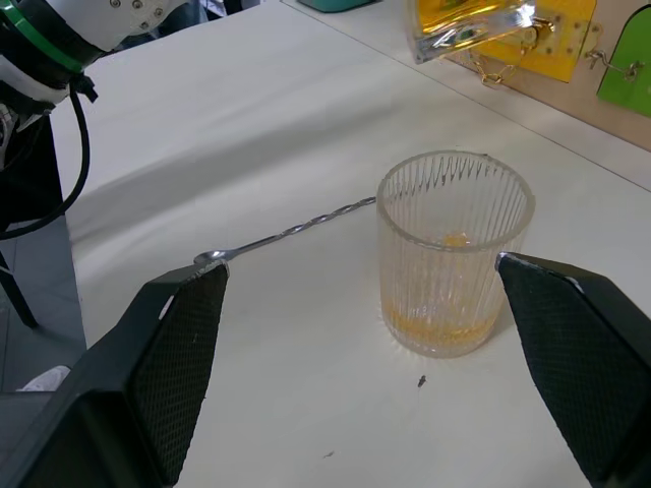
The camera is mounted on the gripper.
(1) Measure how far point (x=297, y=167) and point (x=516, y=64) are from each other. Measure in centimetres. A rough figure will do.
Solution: ~23 centimetres
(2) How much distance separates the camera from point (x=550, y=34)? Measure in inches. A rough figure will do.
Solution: ~13 inches
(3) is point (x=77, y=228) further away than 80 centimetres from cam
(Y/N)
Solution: N
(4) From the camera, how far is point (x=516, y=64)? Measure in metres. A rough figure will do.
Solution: ~0.38 metres
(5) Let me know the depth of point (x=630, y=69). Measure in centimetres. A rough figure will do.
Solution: ~29 centimetres
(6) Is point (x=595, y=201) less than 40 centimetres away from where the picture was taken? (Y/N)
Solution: Y
